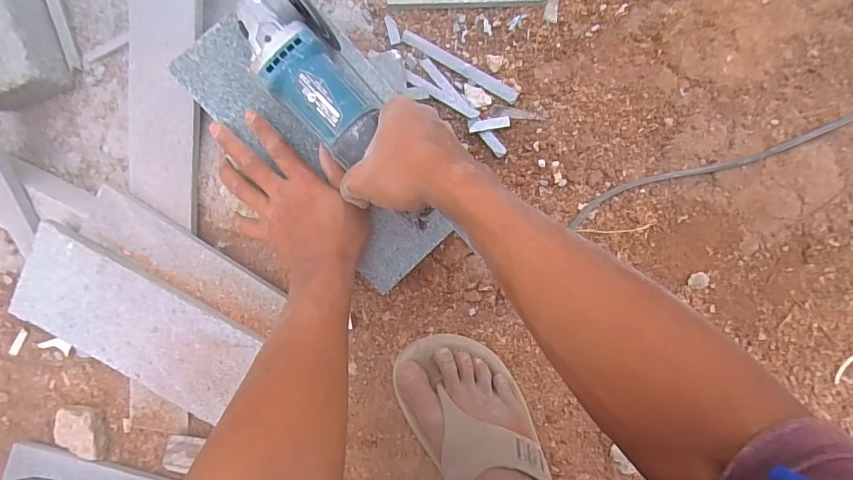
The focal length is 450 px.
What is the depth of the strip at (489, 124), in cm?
49.4
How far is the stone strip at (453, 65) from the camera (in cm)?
50.1
